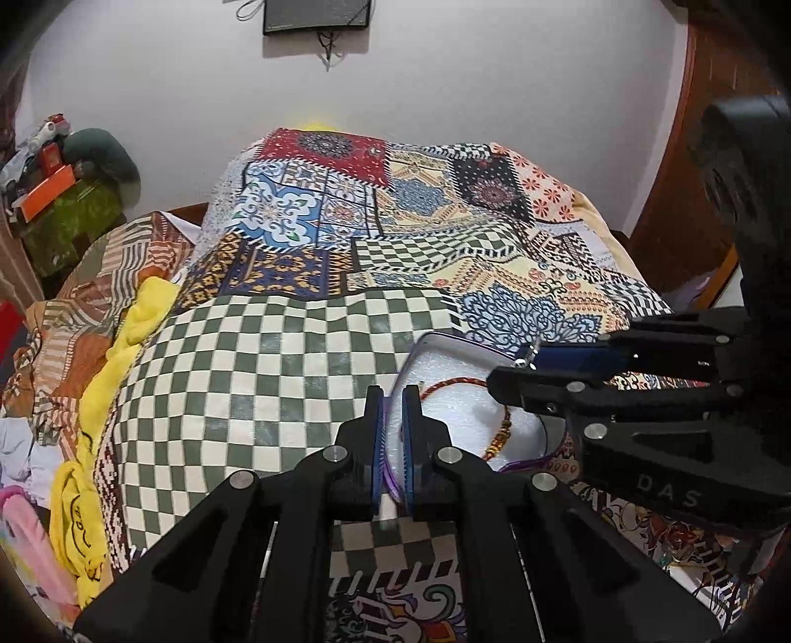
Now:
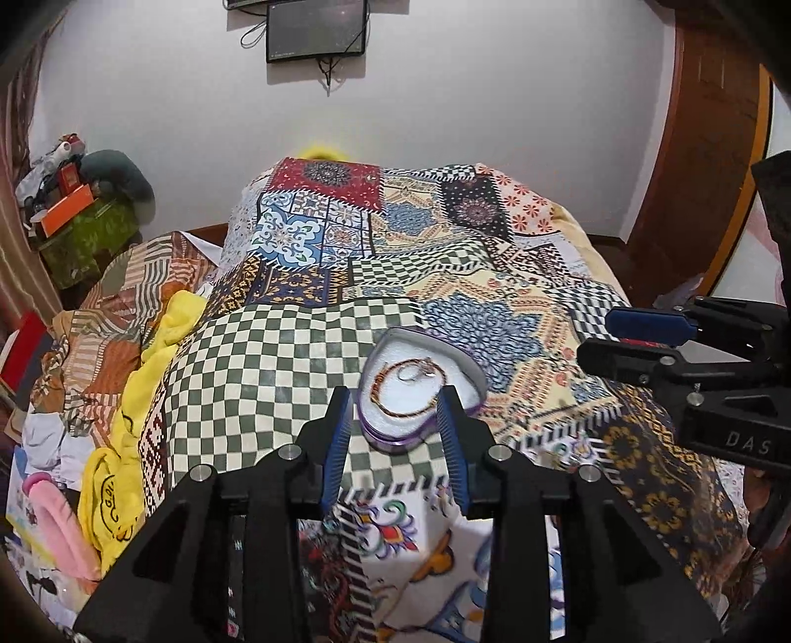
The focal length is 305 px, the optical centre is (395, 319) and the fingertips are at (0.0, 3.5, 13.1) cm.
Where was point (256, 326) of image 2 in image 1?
[227, 327]
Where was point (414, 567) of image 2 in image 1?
out of view
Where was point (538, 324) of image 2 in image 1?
[599, 328]
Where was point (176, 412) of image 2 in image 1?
[125, 446]
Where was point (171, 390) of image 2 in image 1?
[120, 415]
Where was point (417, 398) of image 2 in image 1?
[470, 441]
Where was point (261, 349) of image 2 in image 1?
[233, 363]
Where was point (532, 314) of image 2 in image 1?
[590, 315]
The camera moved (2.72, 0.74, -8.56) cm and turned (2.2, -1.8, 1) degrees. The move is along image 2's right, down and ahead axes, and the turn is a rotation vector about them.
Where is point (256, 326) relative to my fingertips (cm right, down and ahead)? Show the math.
Match in image 1: (227, 327)
Lens distortion: too large to triangulate
Estimated depth ≈ 27.0 cm
Right of the camera ≈ -13.3 cm
Down from the camera ≈ 0.7 cm
Offset = (right, down, depth) - fingertips = (-13.3, 0.7, 27.0) - (0.0, 3.5, 13.1) = (-13.3, -2.8, 13.9) cm
If I closed now, would that point be between the fingertips? no
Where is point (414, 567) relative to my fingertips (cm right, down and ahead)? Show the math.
Match in image 1: out of view, so can't triangulate
Estimated depth ≈ 14.0 cm
Right of the camera ≈ 1.1 cm
Down from the camera ≈ 15.1 cm
Offset = (right, down, depth) - fingertips = (1.1, 15.1, 14.0) - (0.0, 3.5, 13.1) = (1.1, 11.6, 0.9) cm
If I closed now, would that point be between the fingertips? no
